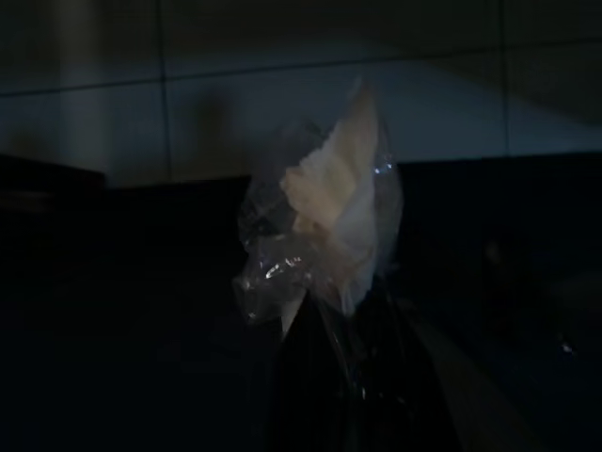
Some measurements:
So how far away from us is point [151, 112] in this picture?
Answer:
65.5 cm
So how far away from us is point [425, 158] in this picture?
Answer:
60.5 cm
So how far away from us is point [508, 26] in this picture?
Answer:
62.2 cm
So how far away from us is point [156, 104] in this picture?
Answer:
65.5 cm
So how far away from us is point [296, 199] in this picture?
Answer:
10.9 cm
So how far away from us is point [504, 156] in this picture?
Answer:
61.1 cm
